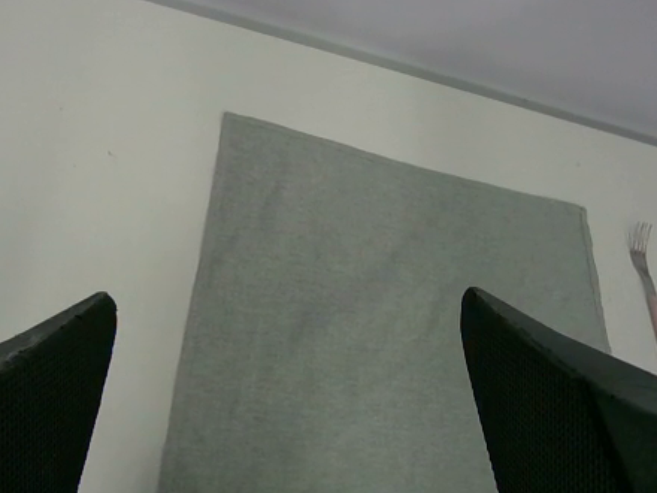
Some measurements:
nearer item, the point at (39, 50) vs the point at (308, 33)	point at (39, 50)
greater camera distance (the point at (503, 87), the point at (251, 289))	point at (503, 87)
depth of the point at (502, 61) (inches)	32.1
